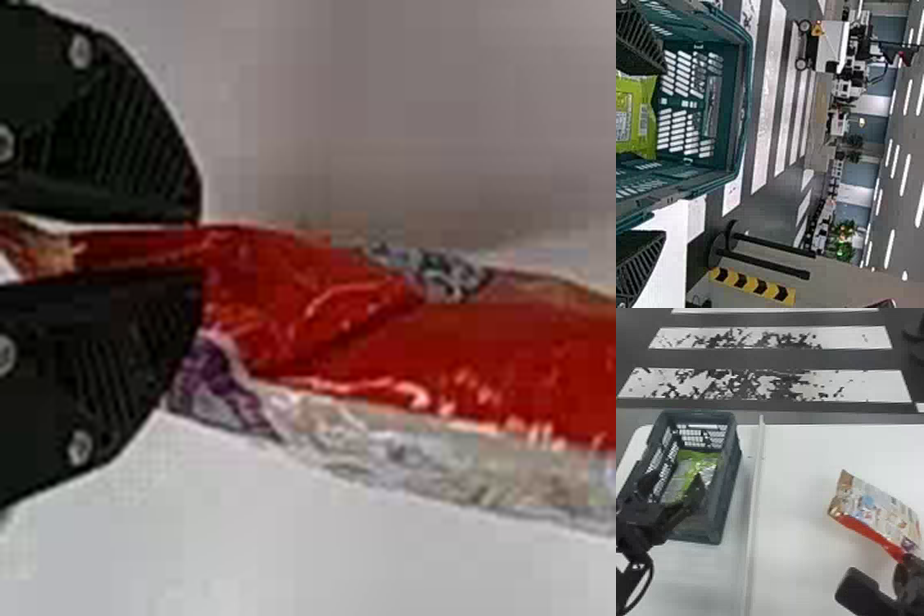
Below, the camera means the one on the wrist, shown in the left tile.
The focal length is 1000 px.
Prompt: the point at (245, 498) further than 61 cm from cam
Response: No.

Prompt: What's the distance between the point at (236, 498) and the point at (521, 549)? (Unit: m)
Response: It comes to 0.149 m.

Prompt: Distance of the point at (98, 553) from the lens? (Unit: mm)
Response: 498 mm or so.

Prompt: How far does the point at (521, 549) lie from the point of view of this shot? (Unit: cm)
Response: Estimated at 49.9 cm.

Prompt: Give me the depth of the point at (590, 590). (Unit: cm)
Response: Roughly 53.9 cm.

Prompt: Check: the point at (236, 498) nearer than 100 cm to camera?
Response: Yes.

